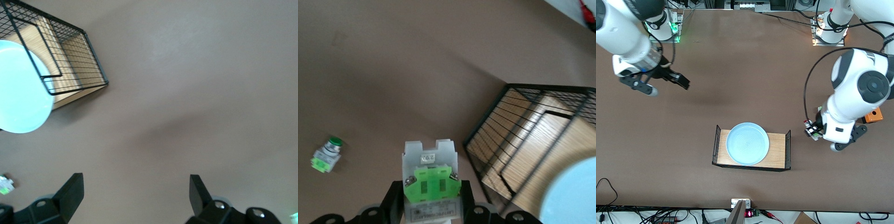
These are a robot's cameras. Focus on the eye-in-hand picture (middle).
Along the viewing direction, how far away is the spot at <357, 90>?
roughly 432 mm

From the camera, how far is the spot at <413, 130>?
roughly 451 mm

Please report the distance between the lens and the spot at <453, 208>.
roughly 144 mm

what is distance of the spot at <465, 192> to the camera
roughly 139 mm

Please report the distance between the lens and the green-capped switch near <326, 156>.
roughly 420 mm

What distance is the spot at <510, 85> from the camera at?
roughly 433 mm

Is the spot at <479, 29> in excess of 700 mm from the lens?
no

Give the depth of the spot at <392, 43> relative to the camera.
roughly 422 mm

